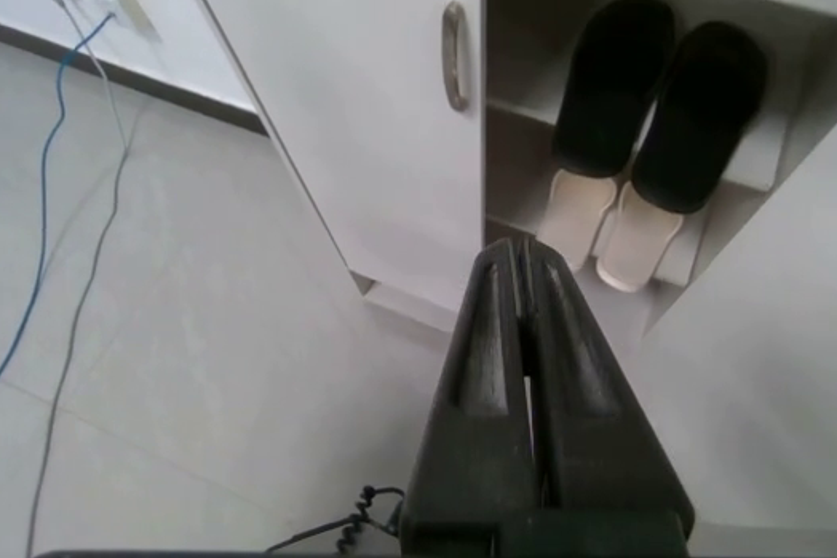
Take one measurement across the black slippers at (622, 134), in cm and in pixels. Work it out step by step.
True size ≈ 17.4 cm
Edge pixels: (561, 108), (720, 175)
Apparent size = sqrt((720 - 561)^2 + (175 - 108)^2) = 173 px
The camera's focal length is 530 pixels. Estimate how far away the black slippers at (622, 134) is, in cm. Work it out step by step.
Distance = focal length * true size / apparent size = 530 * 17.4 / 173 = 53.3 cm
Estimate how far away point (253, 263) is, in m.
1.21
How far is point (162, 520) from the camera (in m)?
1.05
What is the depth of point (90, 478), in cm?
107.9
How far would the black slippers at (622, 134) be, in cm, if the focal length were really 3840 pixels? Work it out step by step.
Distance = focal length * true size / apparent size = 3840 * 17.4 / 173 = 386.2 cm
